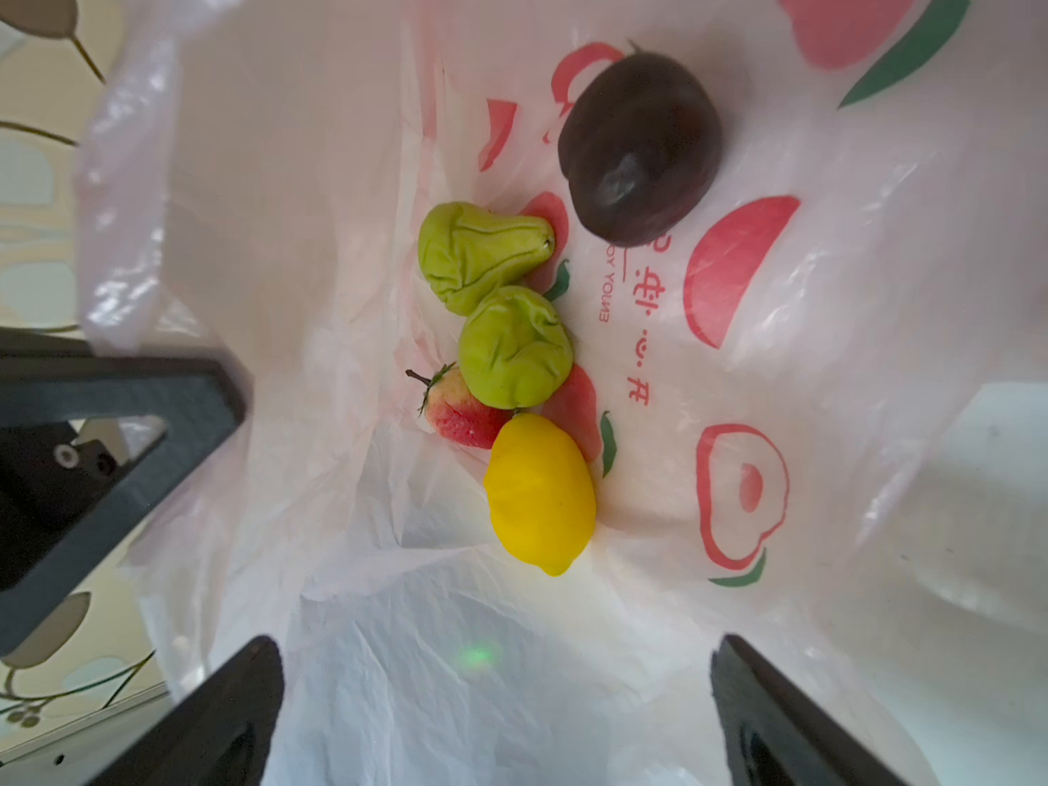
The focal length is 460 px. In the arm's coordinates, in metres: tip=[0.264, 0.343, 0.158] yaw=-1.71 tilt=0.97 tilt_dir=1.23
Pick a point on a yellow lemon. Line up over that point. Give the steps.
Yellow lemon: at (538, 493)
Going straight down, the gripper lands at: (810, 477)
Gap right in the picture: about -0.110 m
Gap up in the picture: about -0.042 m
Picture right, in the arm's axes = (cos(yaw), sin(yaw)) = (cos(-1.71), sin(-1.71)) = (-0.139, -0.990)
Picture up, in the arm's axes = (-sin(yaw), cos(yaw)) = (0.990, -0.139)
Move = gap right * picture right + gap up * picture up = -0.110 * (-0.139, -0.990) + (-0.042) * (0.990, -0.139) = (-0.026, 0.115) m
Target = tip + move = (0.264, 0.343) + (-0.026, 0.115) = (0.238, 0.458) m
Distance to move = sqrt((-0.026)^2 + 0.115^2) = 0.118 m
Lined up before the move (within 0.02 m)? 0.118 >= 0.02, so no
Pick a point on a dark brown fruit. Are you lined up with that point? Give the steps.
Dark brown fruit: at (639, 146)
Going straight down, the gripper lands at: (810, 477)
Gap right in the picture: about -0.061 m
Gap up in the picture: about 0.112 m
Picture right, in the arm's axes = (cos(yaw), sin(yaw)) = (cos(-1.71), sin(-1.71)) = (-0.139, -0.990)
Picture up, in the arm's axes = (-sin(yaw), cos(yaw)) = (0.990, -0.139)
Move = gap right * picture right + gap up * picture up = -0.061 * (-0.139, -0.990) + 0.112 * (0.990, -0.139) = (0.119, 0.045) m
Target = tip + move = (0.264, 0.343) + (0.119, 0.045) = (0.383, 0.388) m
Distance to move = sqrt(0.119^2 + 0.045^2) = 0.127 m
Lined up (within 0.02 m)? 0.127 >= 0.02, so no
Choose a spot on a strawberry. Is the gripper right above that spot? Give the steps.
Strawberry: at (457, 415)
Going straight down, the gripper lands at: (810, 477)
Gap right in the picture: about -0.179 m
Gap up in the picture: about -0.017 m (as if seen from straight overhead; perspective puts the point's pixel above the landing spot)
Picture right, in the arm's axes = (cos(yaw), sin(yaw)) = (cos(-1.71), sin(-1.71)) = (-0.139, -0.990)
Picture up, in the arm's axes = (-sin(yaw), cos(yaw)) = (0.990, -0.139)
Move = gap right * picture right + gap up * picture up = -0.179 * (-0.139, -0.990) + (-0.017) * (0.990, -0.139) = (0.008, 0.180) m
Target = tip + move = (0.264, 0.343) + (0.008, 0.180) = (0.272, 0.523) m
Distance to move = sqrt(0.008^2 + 0.180^2) = 0.180 m
Lined up (within 0.02 m)? 0.180 >= 0.02, so no
